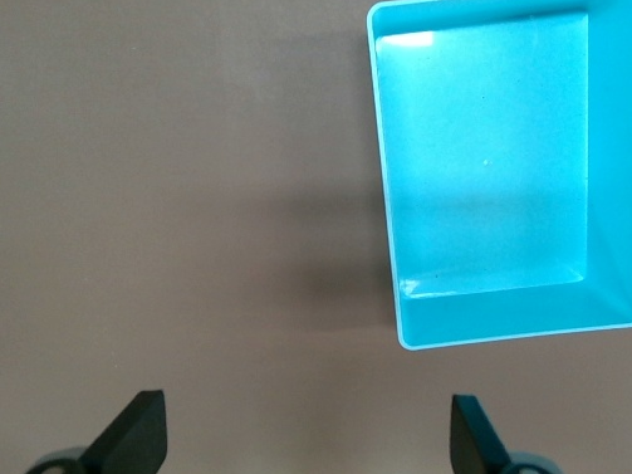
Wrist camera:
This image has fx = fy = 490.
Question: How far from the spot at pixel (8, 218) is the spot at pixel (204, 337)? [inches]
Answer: I'd say 10.3 in.

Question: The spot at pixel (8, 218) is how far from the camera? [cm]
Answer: The depth is 57.2 cm.

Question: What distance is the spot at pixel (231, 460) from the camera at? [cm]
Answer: Close to 63.9 cm.

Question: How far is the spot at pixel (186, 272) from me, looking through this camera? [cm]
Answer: I'd say 57.5 cm.

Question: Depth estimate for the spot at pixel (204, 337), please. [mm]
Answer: 595 mm from the camera.

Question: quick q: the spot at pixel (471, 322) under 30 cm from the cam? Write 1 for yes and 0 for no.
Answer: 0

